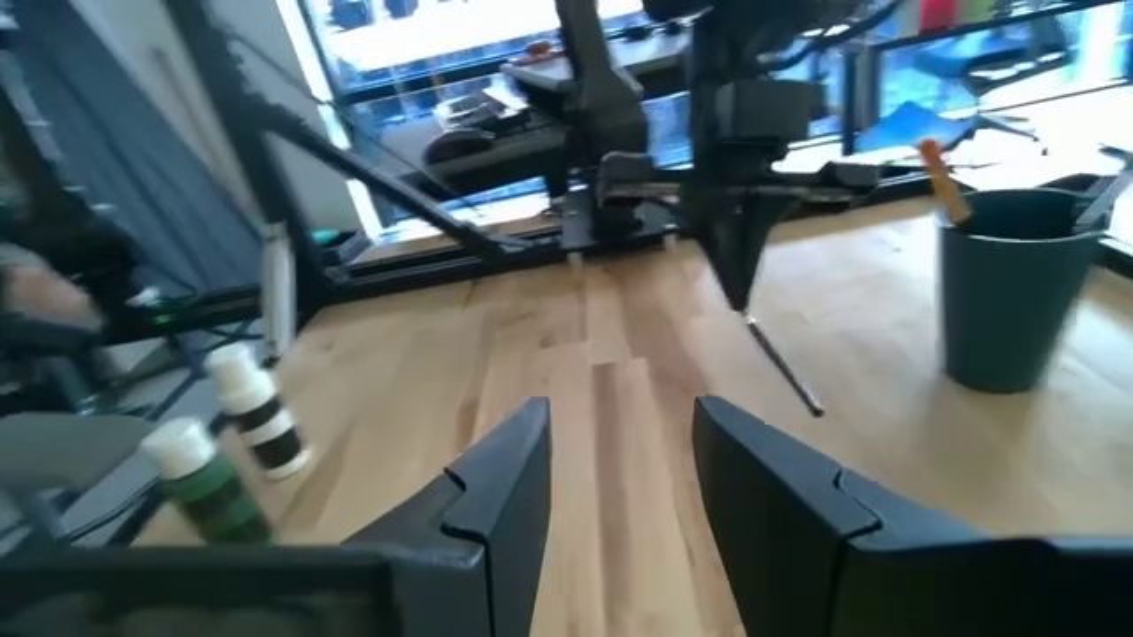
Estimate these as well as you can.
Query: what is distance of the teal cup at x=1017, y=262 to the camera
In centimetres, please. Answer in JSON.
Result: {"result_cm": 29.7}
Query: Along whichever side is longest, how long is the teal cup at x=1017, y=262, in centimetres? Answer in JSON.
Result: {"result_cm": 12.0}
